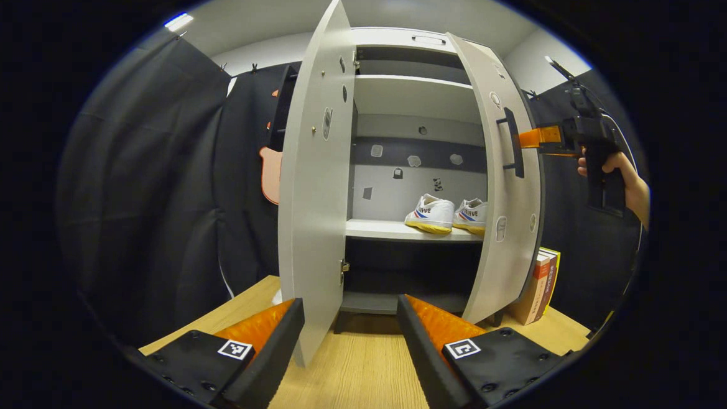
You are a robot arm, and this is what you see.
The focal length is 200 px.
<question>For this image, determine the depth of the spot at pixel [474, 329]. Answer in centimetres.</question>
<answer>7.9 centimetres</answer>
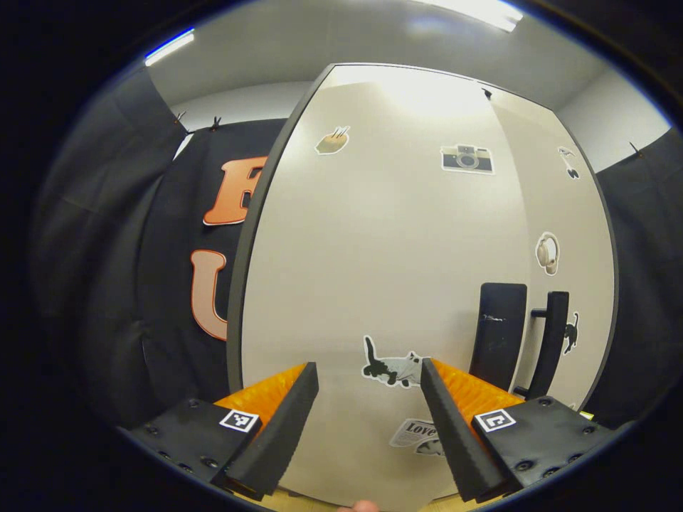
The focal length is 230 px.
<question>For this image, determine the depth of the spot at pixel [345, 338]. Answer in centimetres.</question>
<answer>18.5 centimetres</answer>
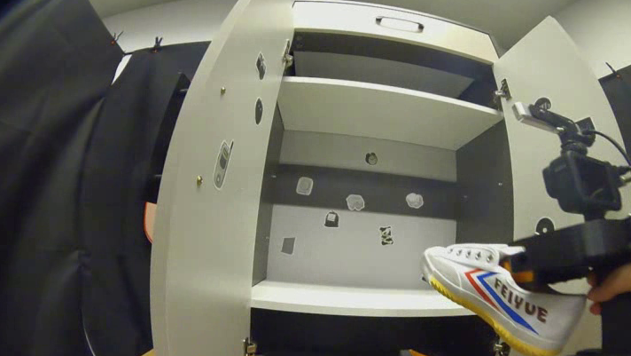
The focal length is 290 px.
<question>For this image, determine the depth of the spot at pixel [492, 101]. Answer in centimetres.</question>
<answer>56.0 centimetres</answer>
